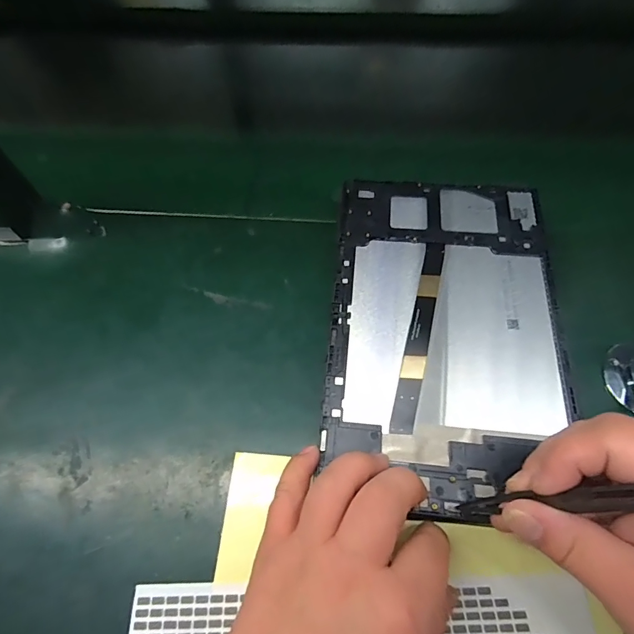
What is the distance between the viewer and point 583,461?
0.552ft

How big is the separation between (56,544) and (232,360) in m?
0.147

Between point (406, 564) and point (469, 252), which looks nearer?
point (406, 564)

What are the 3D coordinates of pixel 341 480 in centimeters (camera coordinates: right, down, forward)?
(1.2, 8.0, 20.1)

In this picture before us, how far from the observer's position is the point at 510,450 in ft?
0.770

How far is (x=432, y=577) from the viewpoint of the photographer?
0.176 m

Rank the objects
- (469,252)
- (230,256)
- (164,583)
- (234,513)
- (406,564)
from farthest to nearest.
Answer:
(230,256) → (469,252) → (234,513) → (164,583) → (406,564)

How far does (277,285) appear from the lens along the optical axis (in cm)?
32.1

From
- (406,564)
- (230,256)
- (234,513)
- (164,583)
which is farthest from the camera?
(230,256)

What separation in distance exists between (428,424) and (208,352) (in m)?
0.158

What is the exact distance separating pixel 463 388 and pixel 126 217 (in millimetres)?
310

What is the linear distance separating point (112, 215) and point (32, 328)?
117mm

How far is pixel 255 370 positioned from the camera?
0.288 m

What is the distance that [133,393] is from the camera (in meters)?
0.286

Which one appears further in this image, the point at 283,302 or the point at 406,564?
the point at 283,302

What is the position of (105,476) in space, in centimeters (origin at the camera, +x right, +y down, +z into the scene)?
(-13.4, 10.1, 26.1)

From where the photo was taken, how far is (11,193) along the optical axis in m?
0.330

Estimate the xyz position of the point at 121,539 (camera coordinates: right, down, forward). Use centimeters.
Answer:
(-11.4, 13.0, 24.1)

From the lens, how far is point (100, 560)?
23.6cm

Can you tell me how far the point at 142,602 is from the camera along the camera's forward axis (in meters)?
0.230

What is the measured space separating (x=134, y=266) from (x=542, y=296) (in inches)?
12.24

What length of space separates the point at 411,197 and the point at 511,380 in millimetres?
156

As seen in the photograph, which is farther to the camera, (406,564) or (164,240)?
(164,240)
